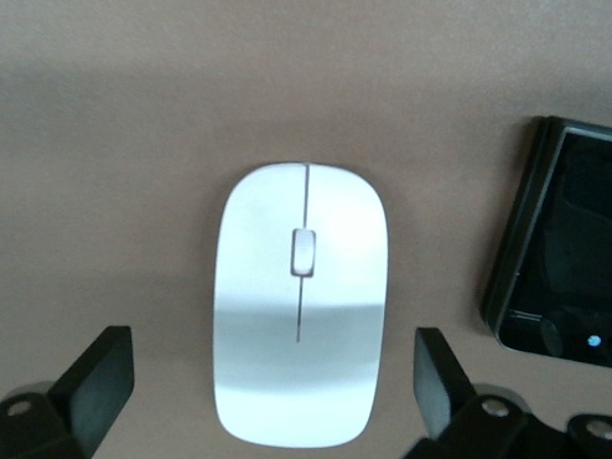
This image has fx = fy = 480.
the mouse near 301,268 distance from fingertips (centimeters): 3.5
